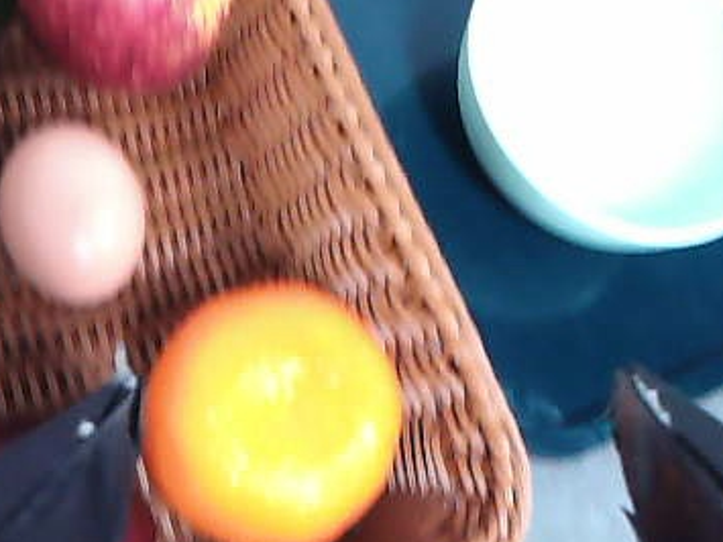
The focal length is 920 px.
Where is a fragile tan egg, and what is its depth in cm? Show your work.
Position in the image: (70, 202)
Opposite edges: (71, 123), (71, 302)
Size in pixels = 302 − 123 = 179 px
True size ≈ 5.8 cm
Distance from the camera = focal length × true size / size in pixels = 920 × 5.8 / 179 = 29.8 cm
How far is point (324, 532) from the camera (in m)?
0.27
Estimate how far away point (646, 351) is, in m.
0.39
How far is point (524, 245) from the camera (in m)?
0.39
